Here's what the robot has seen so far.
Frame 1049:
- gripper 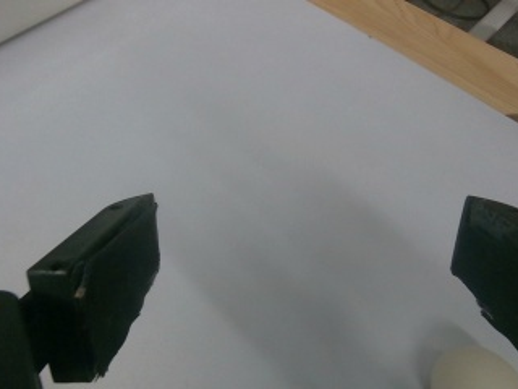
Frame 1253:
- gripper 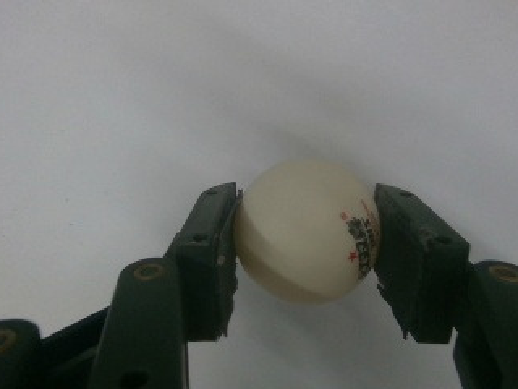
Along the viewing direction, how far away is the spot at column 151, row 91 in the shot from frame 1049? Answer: 0.279 m
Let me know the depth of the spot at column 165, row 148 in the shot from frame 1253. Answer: 0.151 m
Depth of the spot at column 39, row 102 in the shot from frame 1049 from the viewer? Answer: 0.273 m
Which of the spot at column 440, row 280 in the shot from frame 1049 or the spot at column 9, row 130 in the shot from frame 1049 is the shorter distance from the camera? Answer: The spot at column 440, row 280 in the shot from frame 1049
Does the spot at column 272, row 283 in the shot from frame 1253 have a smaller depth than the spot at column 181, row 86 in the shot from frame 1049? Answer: Yes
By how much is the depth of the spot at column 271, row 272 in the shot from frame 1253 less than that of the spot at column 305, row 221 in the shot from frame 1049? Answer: 0.147 m
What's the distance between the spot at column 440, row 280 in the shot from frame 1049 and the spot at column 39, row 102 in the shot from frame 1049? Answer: 0.311 m
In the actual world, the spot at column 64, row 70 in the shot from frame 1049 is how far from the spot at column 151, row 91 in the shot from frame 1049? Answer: 0.077 m
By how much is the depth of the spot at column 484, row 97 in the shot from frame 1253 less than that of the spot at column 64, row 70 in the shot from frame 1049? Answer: 0.132 m
